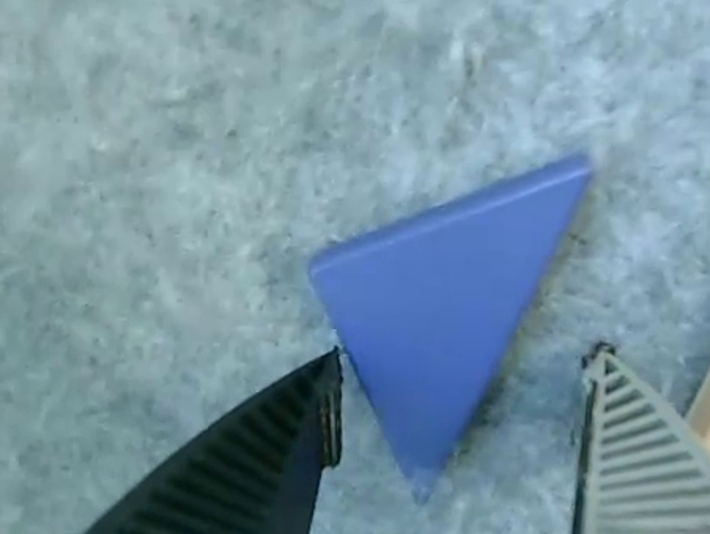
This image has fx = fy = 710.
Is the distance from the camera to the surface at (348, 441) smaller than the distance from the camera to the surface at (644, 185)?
No

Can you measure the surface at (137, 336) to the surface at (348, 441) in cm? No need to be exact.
Around 4 cm

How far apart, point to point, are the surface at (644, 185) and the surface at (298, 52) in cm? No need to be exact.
Around 5 cm

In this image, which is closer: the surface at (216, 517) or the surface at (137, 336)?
The surface at (216, 517)

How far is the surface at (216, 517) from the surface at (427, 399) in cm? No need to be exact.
Around 4 cm

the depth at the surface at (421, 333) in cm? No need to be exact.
Around 11 cm

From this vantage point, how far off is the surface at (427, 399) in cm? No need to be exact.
Around 11 cm

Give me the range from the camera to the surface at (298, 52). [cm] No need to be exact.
Around 10 cm

